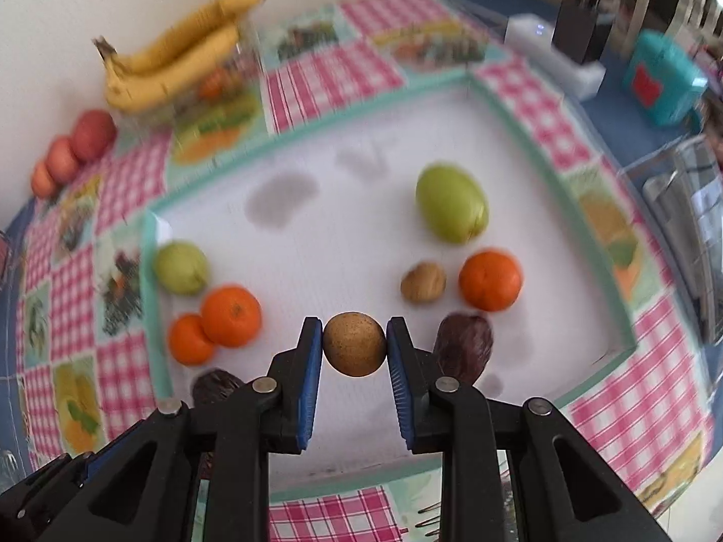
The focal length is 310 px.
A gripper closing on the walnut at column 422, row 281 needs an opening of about 2.5 cm.
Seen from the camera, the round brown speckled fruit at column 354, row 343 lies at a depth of 11.0 cm.
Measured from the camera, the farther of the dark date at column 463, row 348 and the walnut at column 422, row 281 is the walnut.
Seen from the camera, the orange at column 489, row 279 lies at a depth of 14.7 cm.
